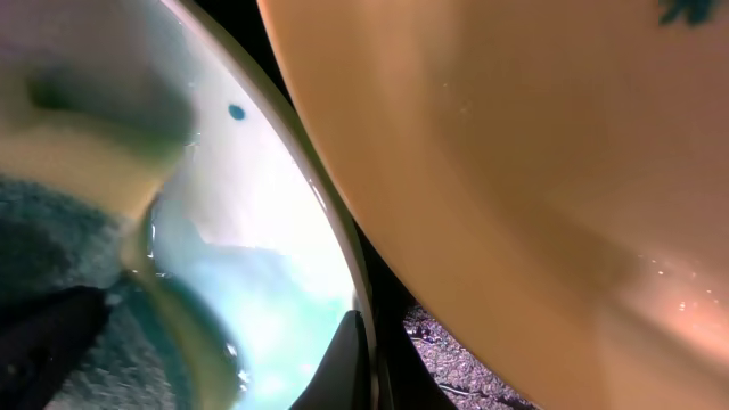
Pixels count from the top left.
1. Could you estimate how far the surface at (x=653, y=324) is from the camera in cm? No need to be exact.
8 centimeters
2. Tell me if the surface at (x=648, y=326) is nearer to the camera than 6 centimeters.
no
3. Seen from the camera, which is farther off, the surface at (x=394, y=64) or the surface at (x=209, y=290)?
the surface at (x=209, y=290)
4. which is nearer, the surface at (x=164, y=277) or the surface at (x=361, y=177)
the surface at (x=361, y=177)
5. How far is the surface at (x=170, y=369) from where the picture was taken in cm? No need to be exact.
12 centimeters
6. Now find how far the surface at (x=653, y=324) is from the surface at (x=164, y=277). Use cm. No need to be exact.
13 centimeters
